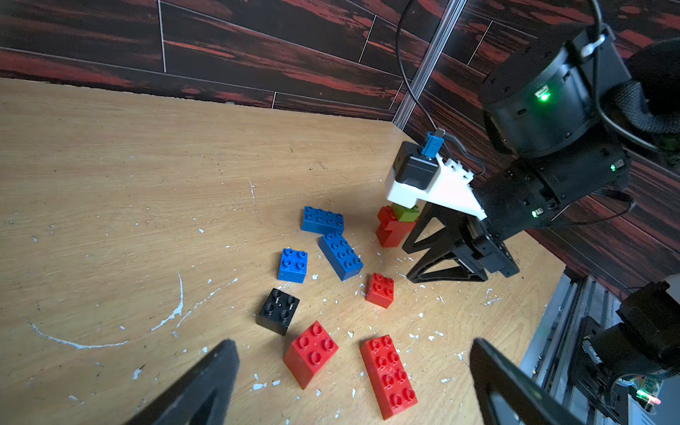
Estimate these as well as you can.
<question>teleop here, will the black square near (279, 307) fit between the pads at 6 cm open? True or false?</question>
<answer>true</answer>
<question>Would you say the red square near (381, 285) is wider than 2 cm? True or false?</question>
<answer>true</answer>
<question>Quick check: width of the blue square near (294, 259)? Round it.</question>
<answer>3 cm wide.</answer>
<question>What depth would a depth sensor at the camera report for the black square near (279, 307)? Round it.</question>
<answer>24 cm, roughly.</answer>
